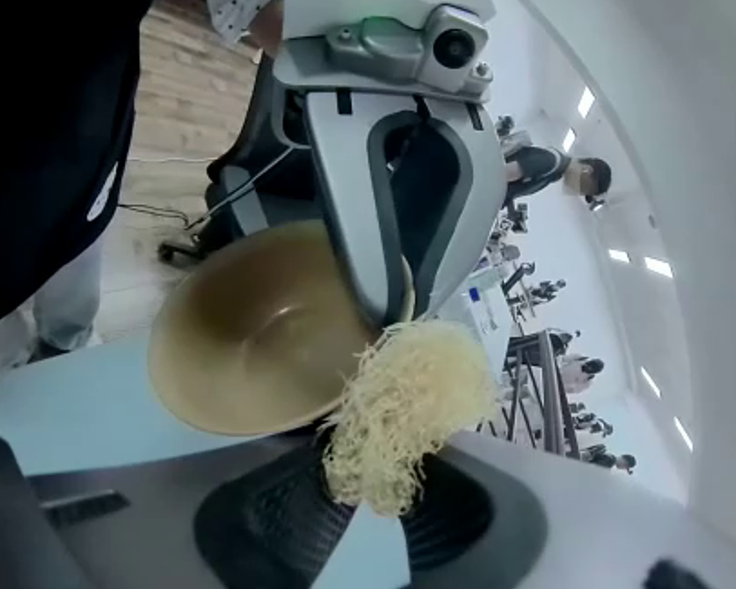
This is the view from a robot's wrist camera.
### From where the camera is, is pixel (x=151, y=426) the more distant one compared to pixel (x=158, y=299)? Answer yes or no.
no

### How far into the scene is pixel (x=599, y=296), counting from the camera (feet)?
15.8

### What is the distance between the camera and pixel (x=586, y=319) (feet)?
16.0

